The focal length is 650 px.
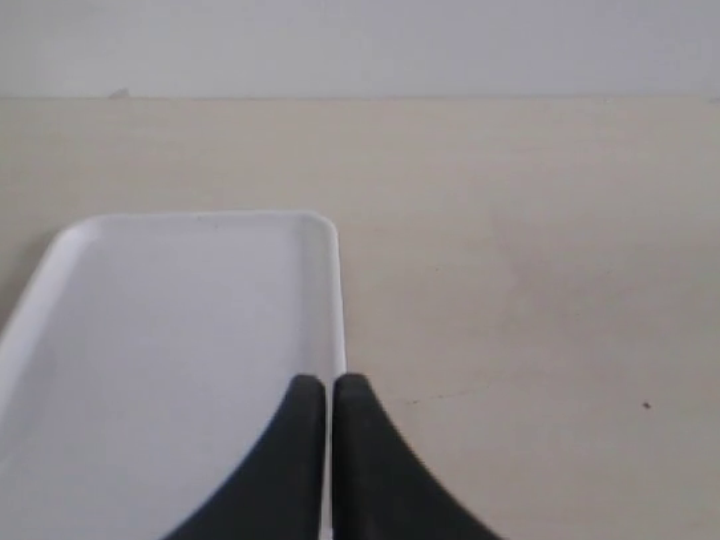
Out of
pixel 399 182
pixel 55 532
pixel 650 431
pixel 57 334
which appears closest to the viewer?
pixel 55 532

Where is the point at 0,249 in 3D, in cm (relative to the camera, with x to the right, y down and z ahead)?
(-25.0, -1.4, 45.2)

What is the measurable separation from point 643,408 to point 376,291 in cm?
16.4

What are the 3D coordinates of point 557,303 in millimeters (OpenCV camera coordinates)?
(124, 21, 418)

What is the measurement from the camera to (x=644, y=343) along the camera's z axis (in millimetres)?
391

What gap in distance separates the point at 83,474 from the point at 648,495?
0.264 meters

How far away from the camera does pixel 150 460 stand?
1.046ft

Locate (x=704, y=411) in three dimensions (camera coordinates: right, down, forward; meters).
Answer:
(0.179, 0.073, 0.352)

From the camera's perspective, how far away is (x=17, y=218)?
1.581 ft

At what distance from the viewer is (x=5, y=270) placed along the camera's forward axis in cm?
43.3

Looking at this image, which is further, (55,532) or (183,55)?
(183,55)

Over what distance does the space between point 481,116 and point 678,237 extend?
0.755 feet

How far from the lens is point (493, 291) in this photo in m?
0.425

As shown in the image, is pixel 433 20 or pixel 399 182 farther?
pixel 433 20

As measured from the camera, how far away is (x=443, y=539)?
7.0 centimetres

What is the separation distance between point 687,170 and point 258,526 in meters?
0.569

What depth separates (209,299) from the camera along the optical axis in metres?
0.411

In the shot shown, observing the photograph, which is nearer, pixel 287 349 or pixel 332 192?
pixel 287 349

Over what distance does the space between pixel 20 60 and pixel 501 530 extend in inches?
23.94

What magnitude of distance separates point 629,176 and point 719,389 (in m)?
0.231

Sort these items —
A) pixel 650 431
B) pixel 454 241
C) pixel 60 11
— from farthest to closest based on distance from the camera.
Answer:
1. pixel 60 11
2. pixel 454 241
3. pixel 650 431

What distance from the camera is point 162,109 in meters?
0.639

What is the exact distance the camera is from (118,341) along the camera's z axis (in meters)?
0.381
